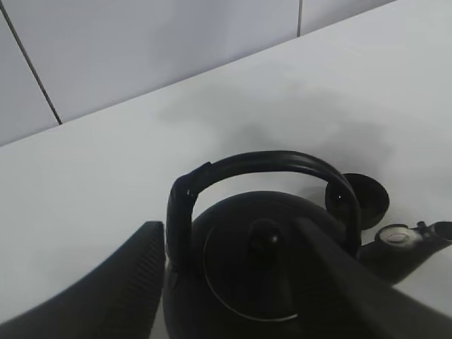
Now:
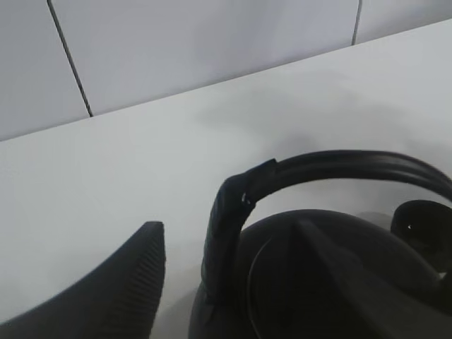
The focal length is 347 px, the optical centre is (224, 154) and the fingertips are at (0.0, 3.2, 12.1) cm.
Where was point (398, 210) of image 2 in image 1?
[330, 183]
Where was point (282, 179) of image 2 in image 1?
[214, 176]
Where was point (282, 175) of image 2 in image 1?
[214, 173]
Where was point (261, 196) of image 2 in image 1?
[201, 190]
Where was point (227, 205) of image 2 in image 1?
[177, 198]
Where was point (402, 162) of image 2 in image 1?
[301, 159]
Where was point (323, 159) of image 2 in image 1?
[242, 159]
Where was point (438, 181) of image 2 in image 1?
[327, 172]
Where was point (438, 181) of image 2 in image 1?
[328, 173]
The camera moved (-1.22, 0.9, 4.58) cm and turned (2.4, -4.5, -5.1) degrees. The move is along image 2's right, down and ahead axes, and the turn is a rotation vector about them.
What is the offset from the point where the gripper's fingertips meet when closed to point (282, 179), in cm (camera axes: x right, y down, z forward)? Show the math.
In image 1: (214, 176)
Lens distortion: small
With the camera's turn undone = (214, 176) rotated by (-2.4, 4.5, 5.1) degrees = (239, 191)
Parallax in x = 239 - 282 = -43 px
Pixels from centre = 239 - 224 = 15 px
Depth = (focal length * move right - pixels from centre * move ahead) / parallax = (347 * (-1.22) - 15 * 4.58) / (-43) = (-423.34 - 68.7) / (-43) = -492.04 / (-43) = 11.4 cm
Right of the camera = (x - centre x) * depth / focal length = (282 - 224) * 11.4 / 347 = 1.9 cm
Down from the camera = (y - centre y) * depth / focal length = (179 - 154) * 11.4 / 347 = 0.8 cm
From the fingertips = (right, down, depth) - fingertips = (1.9, 0.8, 11.4) - (0.0, 3.2, 12.1) = (1.9, -2.4, -0.7) cm
Is that point where the fingertips would close? no
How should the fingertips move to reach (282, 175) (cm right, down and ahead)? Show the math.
In image 1: (214, 173)
Lens distortion: small
With the camera's turn undone = (214, 173) rotated by (-2.4, 4.5, 5.1) degrees = (239, 188)
Parallax in x = 239 - 282 = -43 px
Pixels from centre = 239 - 224 = 15 px
Depth = (focal length * move right - pixels from centre * move ahead) / parallax = (347 * (-1.22) - 15 * 4.58) / (-43) = (-423.34 - 68.7) / (-43) = -492.04 / (-43) = 11.4 cm
Right of the camera = (x - centre x) * depth / focal length = (282 - 224) * 11.4 / 347 = 1.9 cm
Down from the camera = (y - centre y) * depth / focal length = (175 - 154) * 11.4 / 347 = 0.7 cm
From the fingertips = (right, down, depth) - fingertips = (1.9, 0.7, 11.4) - (0.0, 3.2, 12.1) = (1.9, -2.5, -0.7) cm
Is that point where the fingertips would close? no
